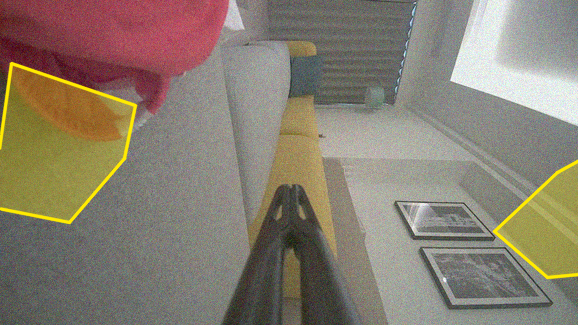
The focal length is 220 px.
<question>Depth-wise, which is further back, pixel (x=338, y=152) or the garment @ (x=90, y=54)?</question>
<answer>Pixel (x=338, y=152) sits farther back.</answer>
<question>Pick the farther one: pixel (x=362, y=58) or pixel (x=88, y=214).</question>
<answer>Farther: pixel (x=362, y=58)</answer>
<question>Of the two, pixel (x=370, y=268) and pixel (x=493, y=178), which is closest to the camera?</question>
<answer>I'd say pixel (x=370, y=268).</answer>
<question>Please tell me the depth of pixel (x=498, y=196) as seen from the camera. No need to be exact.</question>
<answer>The depth is 6ft.</answer>
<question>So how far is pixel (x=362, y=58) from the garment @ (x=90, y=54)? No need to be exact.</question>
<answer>13ft</answer>
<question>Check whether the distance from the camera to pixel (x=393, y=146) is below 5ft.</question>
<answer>No.</answer>
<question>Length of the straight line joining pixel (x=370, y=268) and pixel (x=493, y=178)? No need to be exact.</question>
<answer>That's roughly 5ft.</answer>
